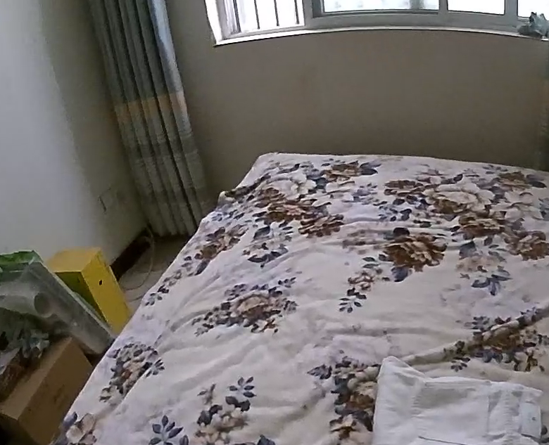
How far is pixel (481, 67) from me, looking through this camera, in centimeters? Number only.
148.7
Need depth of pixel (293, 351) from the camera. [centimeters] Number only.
86.9
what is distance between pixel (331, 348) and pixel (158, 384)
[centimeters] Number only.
38.4
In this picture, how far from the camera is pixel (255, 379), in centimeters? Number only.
82.0
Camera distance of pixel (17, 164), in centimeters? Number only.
160.4
